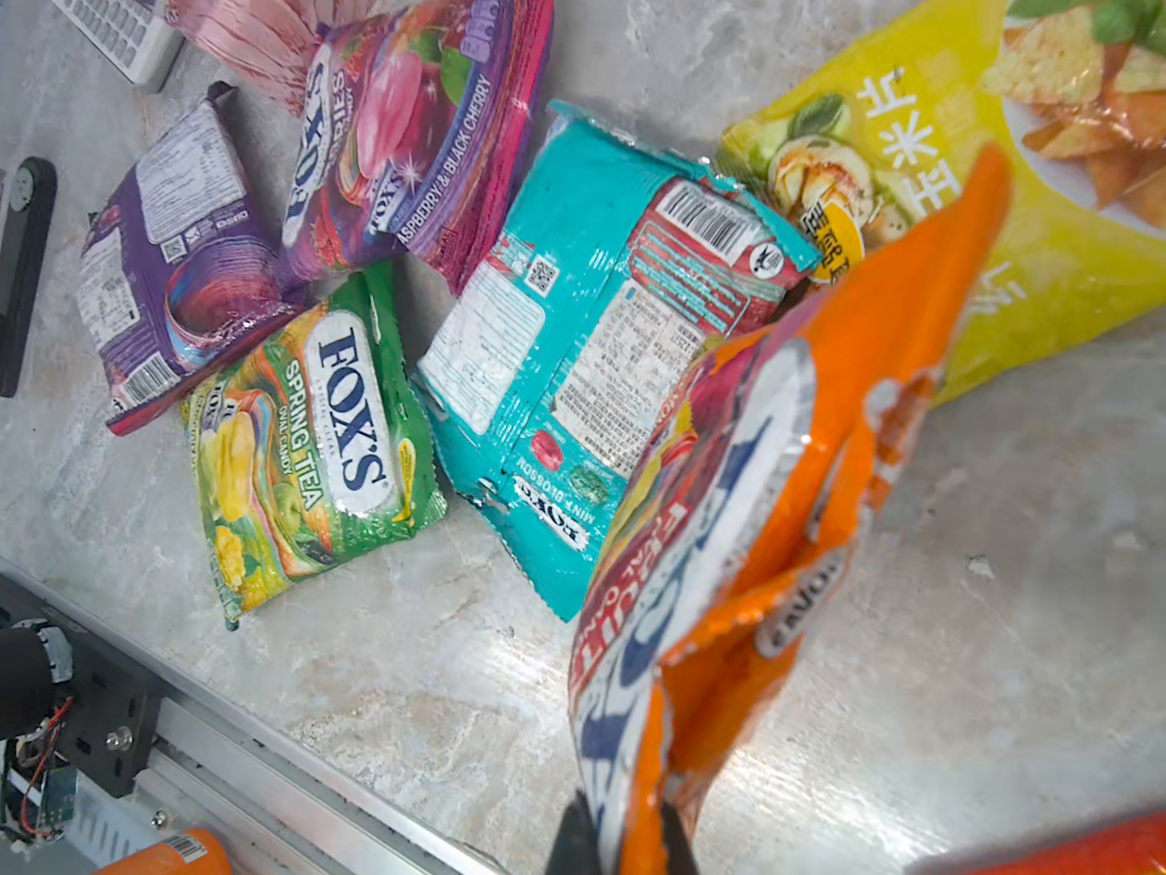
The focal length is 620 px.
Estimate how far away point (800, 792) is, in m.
0.234
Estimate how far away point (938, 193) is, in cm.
20.7
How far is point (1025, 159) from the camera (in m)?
0.197
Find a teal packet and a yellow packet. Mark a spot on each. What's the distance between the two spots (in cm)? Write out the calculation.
Teal packet: at (638, 260), depth ≈ 23.6 cm
Yellow packet: at (1071, 59), depth ≈ 19.4 cm
Gap across the image ≈ 14.2 cm
Depth gap = 23.6 - 19.4 = 4.2 cm
Total distance = sqrt(gap across the image^2 + depth gap^2) = sqrt(14.2^2 + 4.2^2) = 14.8 cm
